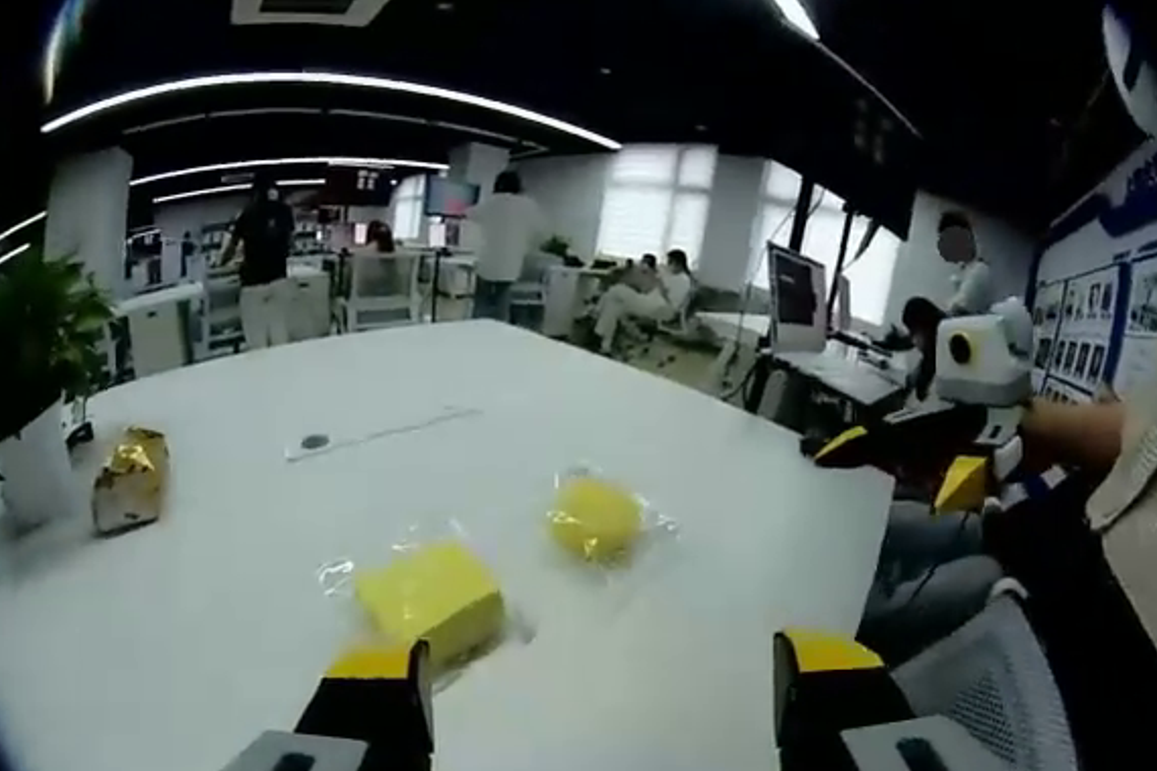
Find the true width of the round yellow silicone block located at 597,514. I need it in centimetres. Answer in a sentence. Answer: A gripper closing on the round yellow silicone block located at 597,514 needs an opening of about 7.9 cm.
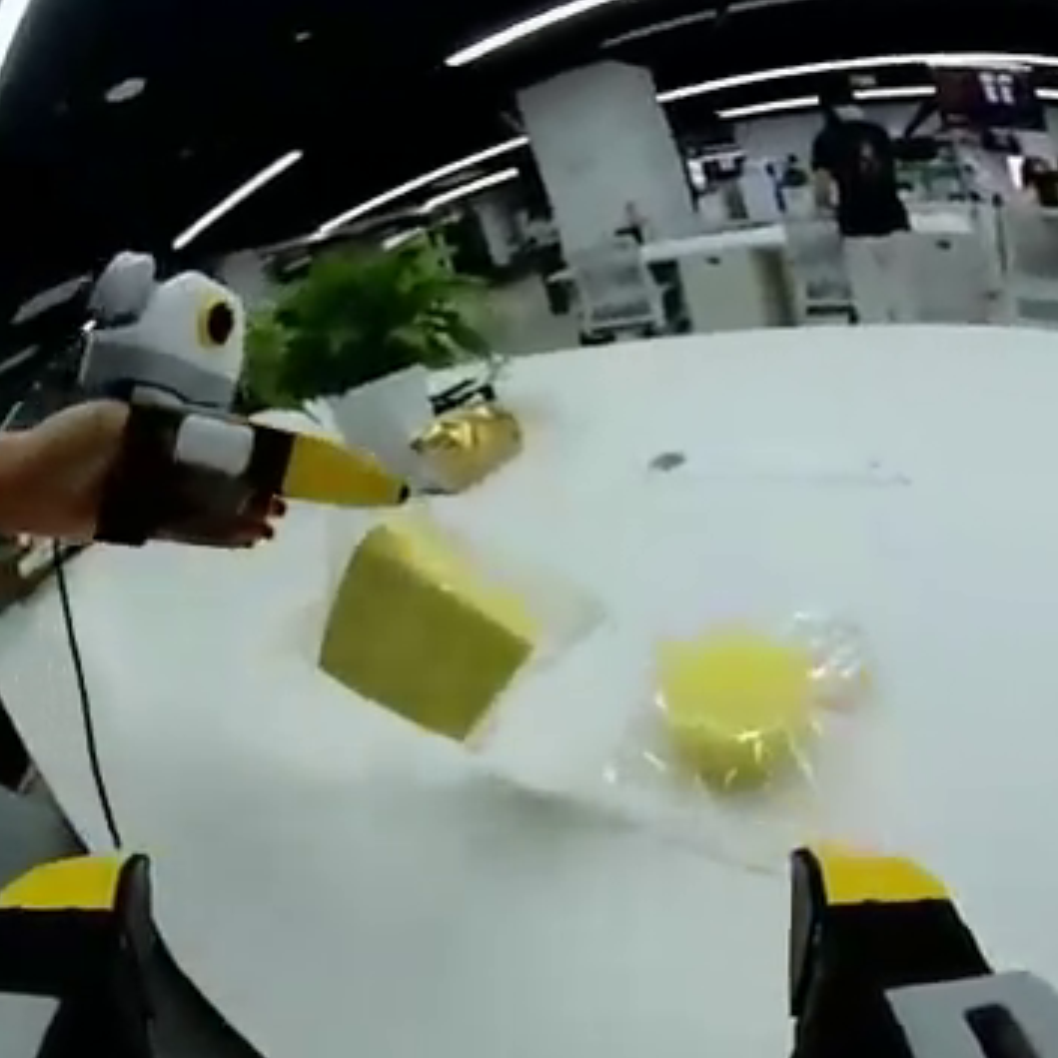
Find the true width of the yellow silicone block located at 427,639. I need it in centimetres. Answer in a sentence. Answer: A gripper closing on the yellow silicone block located at 427,639 needs an opening of about 8.4 cm.
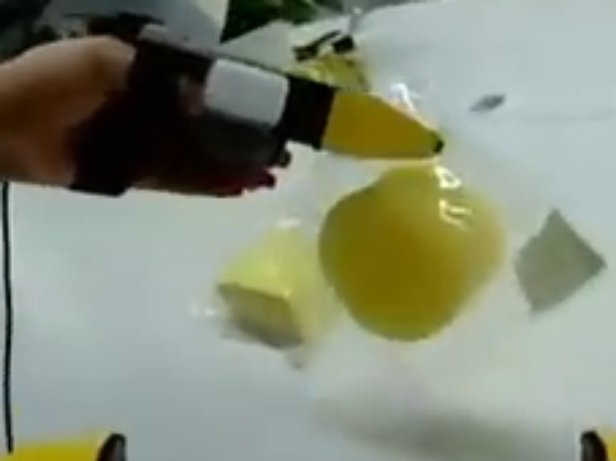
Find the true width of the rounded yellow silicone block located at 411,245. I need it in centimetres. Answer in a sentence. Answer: A gripper closing on the rounded yellow silicone block located at 411,245 needs an opening of about 7.9 cm.
